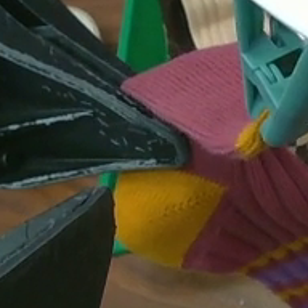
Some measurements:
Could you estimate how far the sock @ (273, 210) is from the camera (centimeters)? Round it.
approximately 25 cm
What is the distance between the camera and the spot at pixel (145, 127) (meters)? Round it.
approximately 0.22 m
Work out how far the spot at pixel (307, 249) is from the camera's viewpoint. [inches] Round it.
approximately 11 in
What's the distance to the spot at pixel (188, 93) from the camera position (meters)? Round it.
approximately 0.22 m
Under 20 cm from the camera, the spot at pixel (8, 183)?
no
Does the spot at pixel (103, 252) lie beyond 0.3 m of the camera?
no
